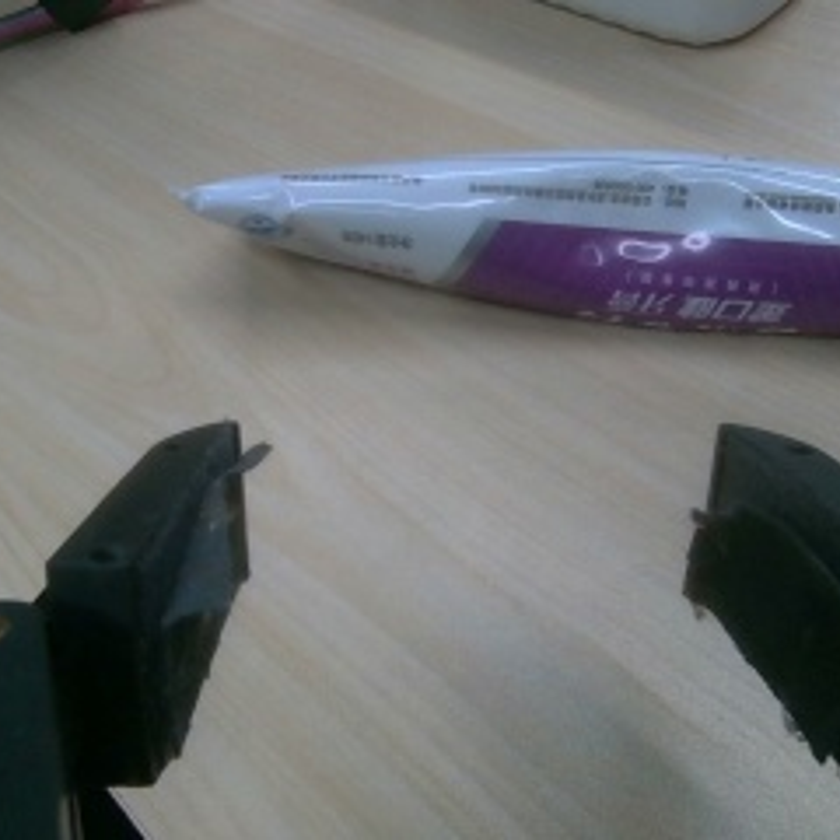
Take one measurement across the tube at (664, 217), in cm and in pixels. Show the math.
Physical size ≈ 3.7 cm
Opposite edges: (659, 328), (668, 157)
Size in pixels = √((668 − 659)² + (328 − 157)²) = 171 px
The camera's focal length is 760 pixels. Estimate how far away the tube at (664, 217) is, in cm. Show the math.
Depth = focal length × physical size / size in pixels = 760 × 3.7 / 171 = 16.4 cm
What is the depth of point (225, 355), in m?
0.191
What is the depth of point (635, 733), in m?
0.129
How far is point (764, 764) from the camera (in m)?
0.124
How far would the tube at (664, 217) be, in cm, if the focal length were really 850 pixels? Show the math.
Depth = focal length × physical size / size in pixels = 850 × 3.7 / 171 = 18.4 cm
